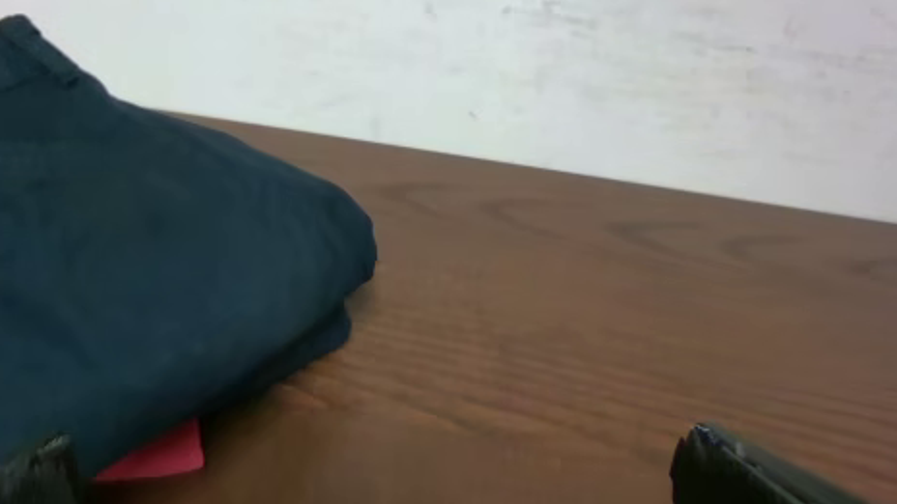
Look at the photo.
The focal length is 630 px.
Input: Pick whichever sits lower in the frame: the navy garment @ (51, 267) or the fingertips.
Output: The fingertips
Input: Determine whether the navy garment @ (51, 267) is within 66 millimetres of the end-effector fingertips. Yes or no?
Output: No
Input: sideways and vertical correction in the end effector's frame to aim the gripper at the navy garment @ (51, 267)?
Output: 109 millimetres to the left / 28 millimetres down
